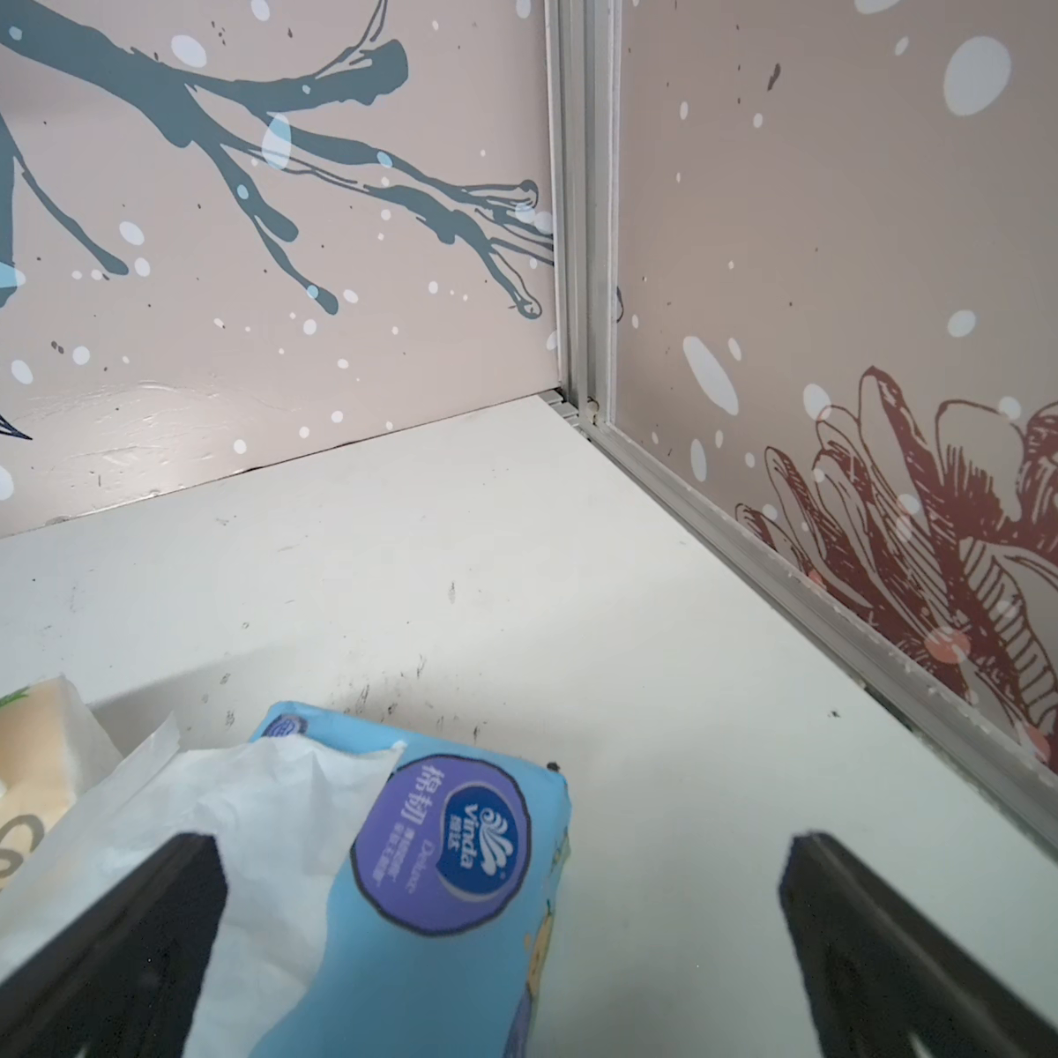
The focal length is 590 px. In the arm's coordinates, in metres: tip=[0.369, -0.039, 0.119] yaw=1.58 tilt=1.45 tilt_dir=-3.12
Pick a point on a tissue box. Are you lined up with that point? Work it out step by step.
Tissue box: pixel (443, 890)
Going straight down, the gripper lands at: (515, 1014)
Offset right in the image: about -0.018 m
Offset up in the image: about 0.023 m
Image right, in the arm's axes = (cos(yaw), sin(yaw)) = (cos(1.58), sin(1.58)) = (-0.009, 1.000)
Image up, in the arm's axes = (-sin(yaw), cos(yaw)) = (-1.000, -0.009)
Move = offset right * image right + offset up * image up = -0.018 * (-0.009, 1.000) + 0.023 * (-1.000, -0.009) = (-0.023, -0.018) m
New position = tip + move = (0.369, -0.039) + (-0.023, -0.018) = (0.346, -0.057) m
Distance to move = sqrt((-0.023)^2 + (-0.018)^2) = 0.029 m
Lined up (within 0.02 m)? 0.029 >= 0.02, so no
